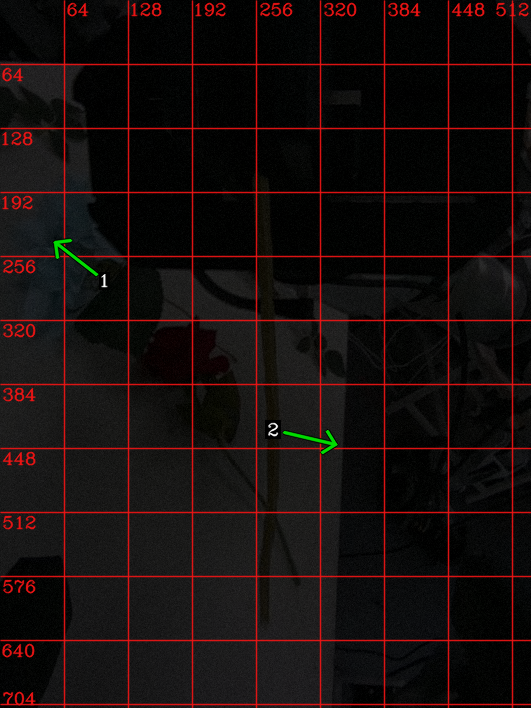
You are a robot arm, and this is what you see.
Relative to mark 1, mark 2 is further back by 30.9 cm.
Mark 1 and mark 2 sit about 48.2 cm from each other.
